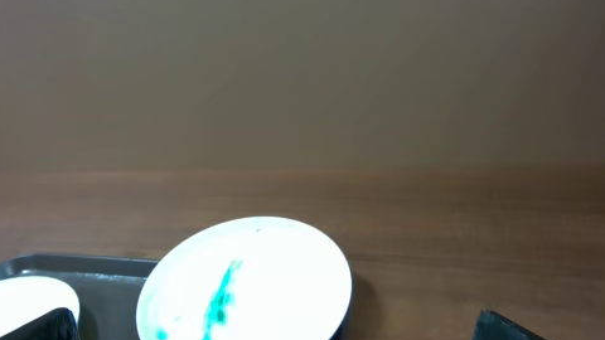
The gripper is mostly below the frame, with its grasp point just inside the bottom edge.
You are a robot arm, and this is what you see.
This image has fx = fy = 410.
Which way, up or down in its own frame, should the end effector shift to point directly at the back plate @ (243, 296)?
down
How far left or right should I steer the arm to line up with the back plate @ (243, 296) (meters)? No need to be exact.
left 0.03
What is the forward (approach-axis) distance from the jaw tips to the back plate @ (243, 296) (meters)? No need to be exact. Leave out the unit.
0.22
